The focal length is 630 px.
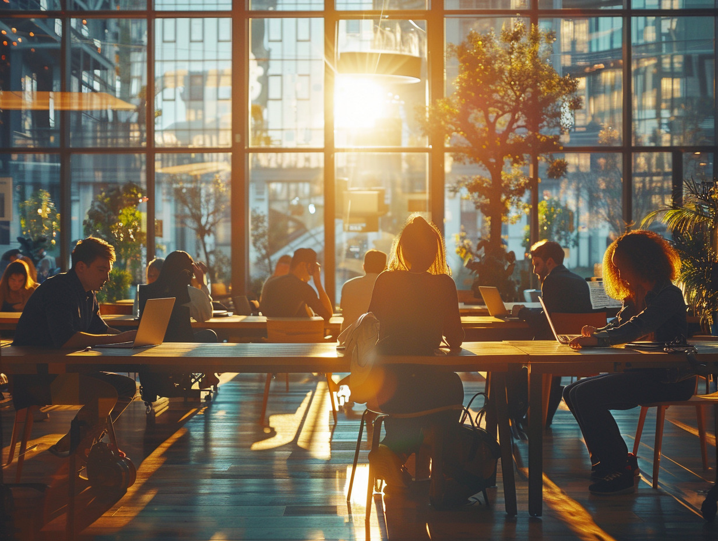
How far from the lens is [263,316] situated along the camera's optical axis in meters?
5.61

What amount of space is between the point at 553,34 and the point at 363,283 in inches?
182

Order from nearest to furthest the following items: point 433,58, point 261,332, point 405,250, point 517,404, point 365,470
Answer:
point 405,250 < point 365,470 < point 517,404 < point 261,332 < point 433,58

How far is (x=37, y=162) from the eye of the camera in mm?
8812

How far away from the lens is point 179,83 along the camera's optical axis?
29.1 feet

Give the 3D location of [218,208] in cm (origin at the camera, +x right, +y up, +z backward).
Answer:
(-197, 87, -888)

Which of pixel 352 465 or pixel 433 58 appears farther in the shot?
pixel 433 58

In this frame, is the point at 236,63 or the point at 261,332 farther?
the point at 236,63

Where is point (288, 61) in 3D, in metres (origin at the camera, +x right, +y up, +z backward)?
(-0.99, 2.96, -8.93)

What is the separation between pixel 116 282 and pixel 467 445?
687cm

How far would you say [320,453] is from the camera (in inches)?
155

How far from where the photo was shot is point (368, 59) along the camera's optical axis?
8.71 meters

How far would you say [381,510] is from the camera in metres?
3.01

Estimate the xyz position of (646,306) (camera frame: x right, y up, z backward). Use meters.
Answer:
(1.45, -0.18, -3.19)

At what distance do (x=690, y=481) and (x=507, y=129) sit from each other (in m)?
4.88

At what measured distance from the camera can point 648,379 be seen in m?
3.16

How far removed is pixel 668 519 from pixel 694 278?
3842 mm

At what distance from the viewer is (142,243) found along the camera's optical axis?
28.9ft

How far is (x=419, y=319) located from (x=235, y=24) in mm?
7163

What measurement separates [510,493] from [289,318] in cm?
263

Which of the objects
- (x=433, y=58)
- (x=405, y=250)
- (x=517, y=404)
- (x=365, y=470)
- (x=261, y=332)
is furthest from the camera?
(x=433, y=58)

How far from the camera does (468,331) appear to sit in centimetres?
484
